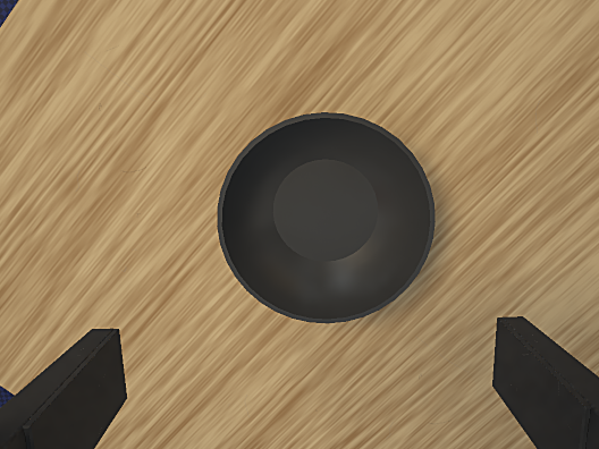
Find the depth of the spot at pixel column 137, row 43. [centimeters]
27.8 cm
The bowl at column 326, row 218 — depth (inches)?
11.7 in
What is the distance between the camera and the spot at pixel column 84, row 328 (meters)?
0.331 m
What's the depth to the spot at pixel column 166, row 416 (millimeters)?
348 mm
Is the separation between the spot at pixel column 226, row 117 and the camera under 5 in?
no
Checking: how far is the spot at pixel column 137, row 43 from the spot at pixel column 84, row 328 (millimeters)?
200 mm
